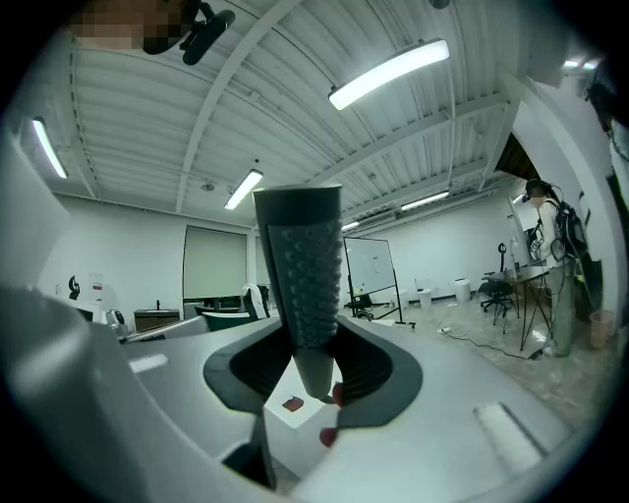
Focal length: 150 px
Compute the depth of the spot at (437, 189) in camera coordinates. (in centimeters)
~298.0 centimeters

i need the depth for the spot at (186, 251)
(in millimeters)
~2729 millimeters

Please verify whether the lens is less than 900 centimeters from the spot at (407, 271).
yes

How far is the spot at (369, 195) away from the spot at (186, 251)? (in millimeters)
~4371 millimeters

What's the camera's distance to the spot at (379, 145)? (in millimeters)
~1743 millimeters

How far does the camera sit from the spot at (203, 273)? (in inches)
~115.6 inches

